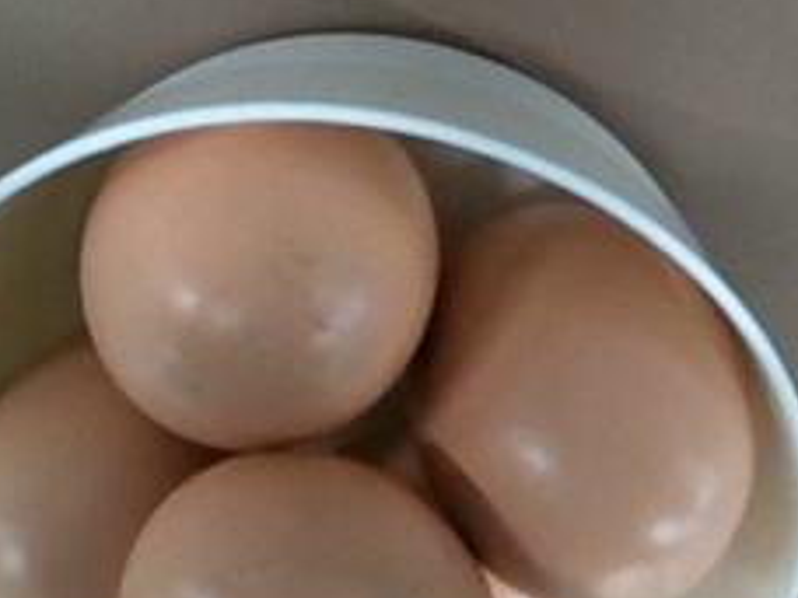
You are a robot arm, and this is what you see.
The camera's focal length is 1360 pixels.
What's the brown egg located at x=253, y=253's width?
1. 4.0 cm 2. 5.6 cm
1
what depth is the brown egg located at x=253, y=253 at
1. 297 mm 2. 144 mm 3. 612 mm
2
